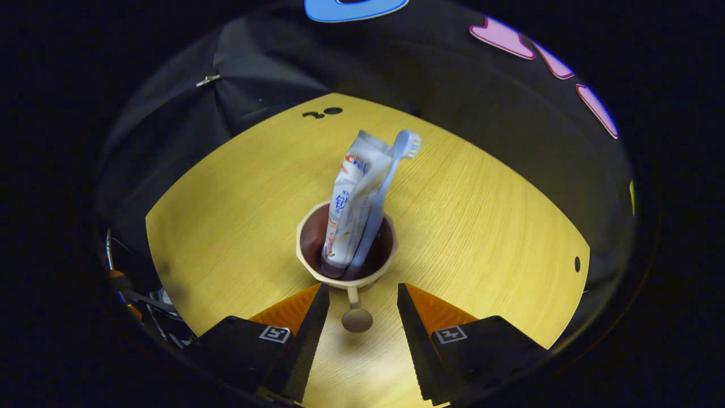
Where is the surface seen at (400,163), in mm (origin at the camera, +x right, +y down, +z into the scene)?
(71, -97, 326)

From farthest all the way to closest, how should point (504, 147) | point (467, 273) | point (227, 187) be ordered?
1. point (504, 147)
2. point (227, 187)
3. point (467, 273)

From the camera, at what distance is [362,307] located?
192 millimetres

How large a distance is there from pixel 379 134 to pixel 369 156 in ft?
1.017

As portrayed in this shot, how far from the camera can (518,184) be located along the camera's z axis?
0.312 metres

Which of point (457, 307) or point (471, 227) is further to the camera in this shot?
point (471, 227)

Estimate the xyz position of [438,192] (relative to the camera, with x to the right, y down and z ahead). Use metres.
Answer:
(0.128, -0.031, 0.289)

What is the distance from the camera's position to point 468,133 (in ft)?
1.189

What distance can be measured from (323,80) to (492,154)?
0.602 m

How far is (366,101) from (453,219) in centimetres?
48.7

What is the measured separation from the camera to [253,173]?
0.305 metres

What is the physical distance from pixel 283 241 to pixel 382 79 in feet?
1.600

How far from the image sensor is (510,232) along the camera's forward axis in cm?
24.7

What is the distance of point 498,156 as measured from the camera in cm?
34.8

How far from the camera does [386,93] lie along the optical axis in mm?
415

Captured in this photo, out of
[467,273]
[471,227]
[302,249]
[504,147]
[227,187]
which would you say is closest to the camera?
[302,249]

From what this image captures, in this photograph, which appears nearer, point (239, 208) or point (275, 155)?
point (239, 208)

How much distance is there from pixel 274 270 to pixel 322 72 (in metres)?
0.667

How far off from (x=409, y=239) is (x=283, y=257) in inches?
6.89

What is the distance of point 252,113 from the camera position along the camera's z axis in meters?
0.596

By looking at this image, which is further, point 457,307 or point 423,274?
point 423,274

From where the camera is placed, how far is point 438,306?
0.098 metres

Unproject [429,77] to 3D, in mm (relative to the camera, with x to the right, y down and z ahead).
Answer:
(148, -332, 284)
